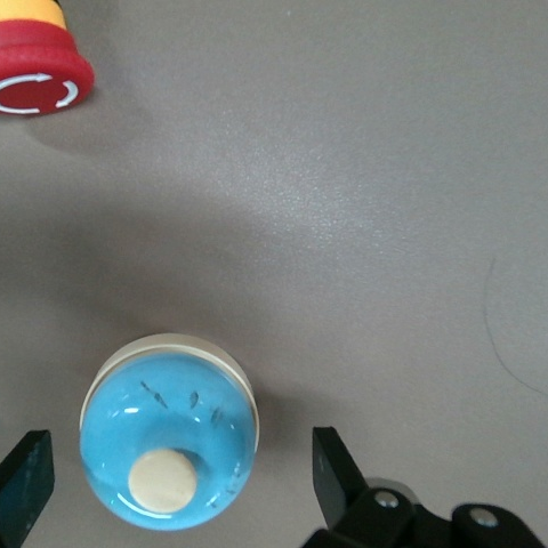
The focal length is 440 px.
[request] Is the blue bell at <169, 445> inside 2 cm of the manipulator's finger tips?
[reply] no
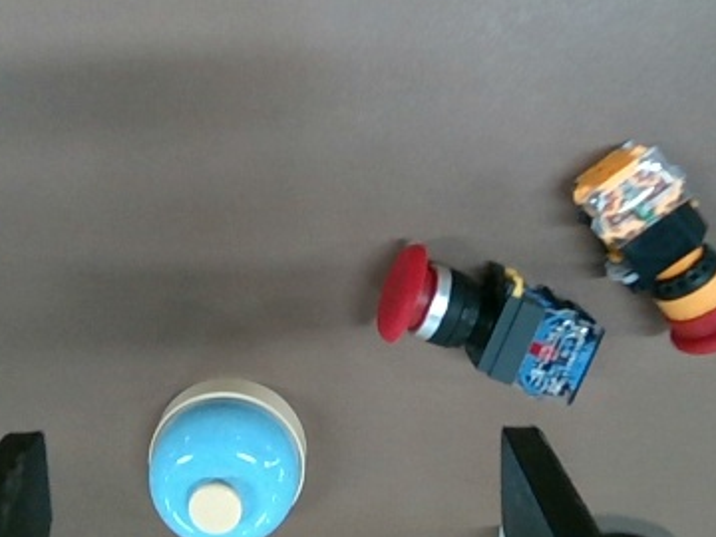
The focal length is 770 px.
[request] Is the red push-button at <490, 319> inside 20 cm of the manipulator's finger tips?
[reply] yes
